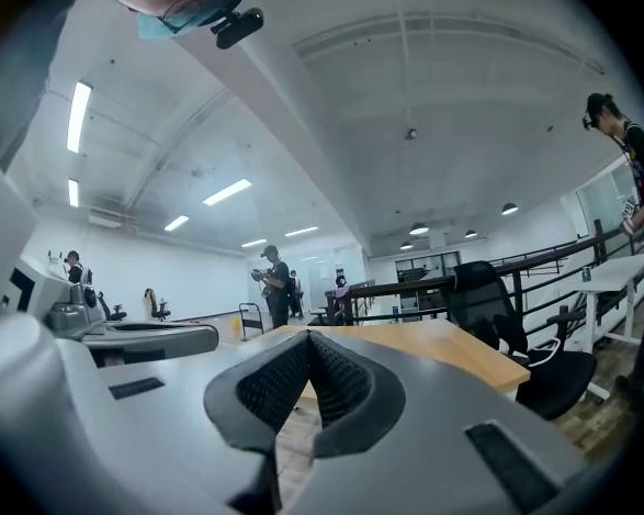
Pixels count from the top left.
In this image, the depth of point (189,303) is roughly 4.7 m.
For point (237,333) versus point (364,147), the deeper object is point (237,333).
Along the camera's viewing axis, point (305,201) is 4.6 m out.
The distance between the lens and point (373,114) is 2.1 m.
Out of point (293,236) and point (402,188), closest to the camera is point (402,188).
